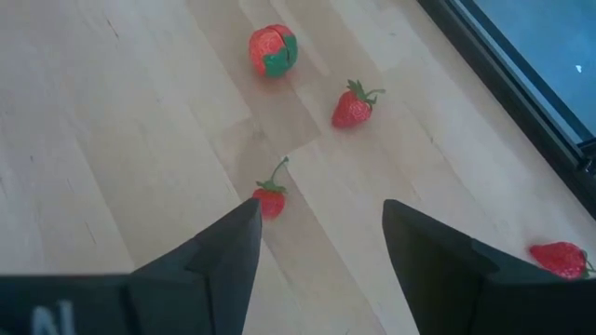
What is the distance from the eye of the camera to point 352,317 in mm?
236

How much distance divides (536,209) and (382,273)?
17.0cm

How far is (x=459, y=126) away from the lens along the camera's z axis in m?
0.30

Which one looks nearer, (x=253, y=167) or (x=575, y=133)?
(x=253, y=167)

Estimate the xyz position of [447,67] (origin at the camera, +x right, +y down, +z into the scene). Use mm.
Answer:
(162, -108, 326)

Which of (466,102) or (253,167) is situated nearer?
(253,167)

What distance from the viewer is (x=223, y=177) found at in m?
0.26

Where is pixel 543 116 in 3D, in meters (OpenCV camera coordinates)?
(0.249, -0.052, 0.305)

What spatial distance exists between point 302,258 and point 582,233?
0.885 ft

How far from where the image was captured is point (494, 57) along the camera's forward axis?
0.32 meters

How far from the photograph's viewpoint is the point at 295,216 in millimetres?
254

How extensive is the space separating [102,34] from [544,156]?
447 millimetres

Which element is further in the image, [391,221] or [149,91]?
[149,91]

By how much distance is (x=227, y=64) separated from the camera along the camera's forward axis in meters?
0.29

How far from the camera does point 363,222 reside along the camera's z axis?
0.856ft

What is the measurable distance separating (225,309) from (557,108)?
1.266ft

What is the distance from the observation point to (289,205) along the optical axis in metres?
0.26
